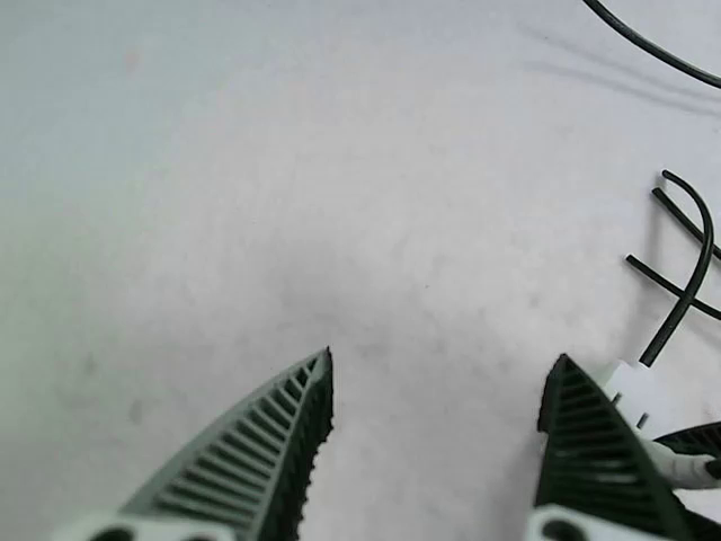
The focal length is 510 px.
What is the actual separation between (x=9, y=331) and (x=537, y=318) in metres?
0.237

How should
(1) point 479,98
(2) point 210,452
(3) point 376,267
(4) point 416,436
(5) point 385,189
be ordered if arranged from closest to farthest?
1. (2) point 210,452
2. (4) point 416,436
3. (3) point 376,267
4. (5) point 385,189
5. (1) point 479,98

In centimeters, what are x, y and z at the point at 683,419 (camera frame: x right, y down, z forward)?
(13.5, 6.2, 21.2)

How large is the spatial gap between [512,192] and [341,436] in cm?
15.2

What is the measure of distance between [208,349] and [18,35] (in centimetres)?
25.8

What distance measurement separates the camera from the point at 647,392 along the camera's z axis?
21.5 centimetres

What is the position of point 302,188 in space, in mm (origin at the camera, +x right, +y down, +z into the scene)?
(-30, -43, 267)

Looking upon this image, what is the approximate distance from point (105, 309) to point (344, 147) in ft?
0.478

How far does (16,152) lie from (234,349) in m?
0.171

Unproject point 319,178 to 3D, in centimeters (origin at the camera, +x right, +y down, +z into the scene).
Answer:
(-2.2, -4.9, 27.1)

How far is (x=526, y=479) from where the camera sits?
0.658 ft

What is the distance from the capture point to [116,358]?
22.1 centimetres

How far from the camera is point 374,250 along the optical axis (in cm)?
25.0

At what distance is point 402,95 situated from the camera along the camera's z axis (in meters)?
0.302

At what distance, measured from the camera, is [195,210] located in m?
0.259

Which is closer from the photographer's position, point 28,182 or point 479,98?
point 28,182

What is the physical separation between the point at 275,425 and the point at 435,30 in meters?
0.303

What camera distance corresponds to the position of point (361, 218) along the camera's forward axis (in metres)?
0.259

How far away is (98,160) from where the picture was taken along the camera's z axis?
0.897 ft

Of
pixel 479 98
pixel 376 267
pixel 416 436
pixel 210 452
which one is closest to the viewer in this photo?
pixel 210 452

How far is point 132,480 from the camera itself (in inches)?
7.78

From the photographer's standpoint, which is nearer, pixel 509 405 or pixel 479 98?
pixel 509 405

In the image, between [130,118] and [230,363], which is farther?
[130,118]
